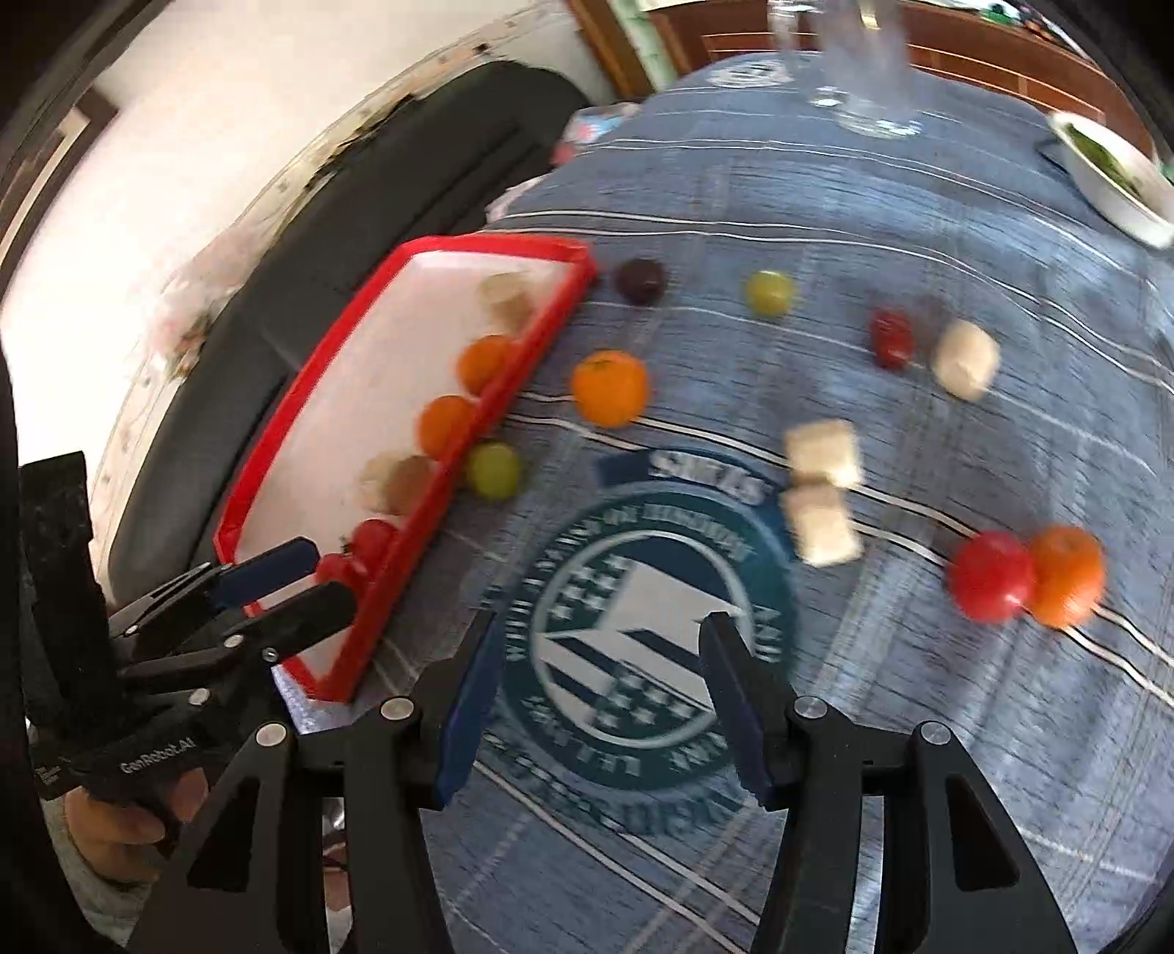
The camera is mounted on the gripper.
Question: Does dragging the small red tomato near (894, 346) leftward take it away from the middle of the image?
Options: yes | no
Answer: no

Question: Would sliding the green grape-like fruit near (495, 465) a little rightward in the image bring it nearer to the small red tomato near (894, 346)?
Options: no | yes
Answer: yes

